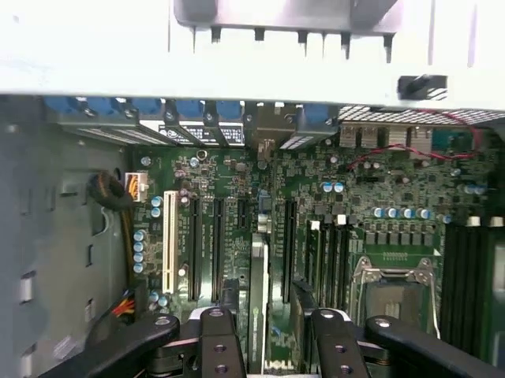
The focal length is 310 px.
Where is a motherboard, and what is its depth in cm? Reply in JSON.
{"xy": [349, 222], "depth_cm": 25.1}
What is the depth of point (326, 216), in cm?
25.2
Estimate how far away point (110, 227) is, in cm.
23.7
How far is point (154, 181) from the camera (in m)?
0.266
